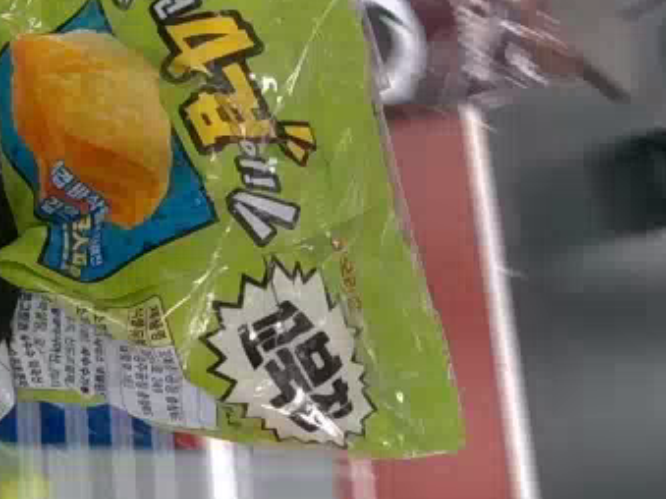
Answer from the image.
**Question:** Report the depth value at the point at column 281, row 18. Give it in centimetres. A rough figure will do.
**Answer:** 13 cm

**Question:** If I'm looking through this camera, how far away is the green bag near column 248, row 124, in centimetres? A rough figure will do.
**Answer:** 13 cm

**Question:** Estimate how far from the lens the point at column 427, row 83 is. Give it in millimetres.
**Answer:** 299 mm

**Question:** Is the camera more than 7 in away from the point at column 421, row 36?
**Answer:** yes

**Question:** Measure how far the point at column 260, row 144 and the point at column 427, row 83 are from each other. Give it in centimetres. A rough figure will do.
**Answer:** 18 cm

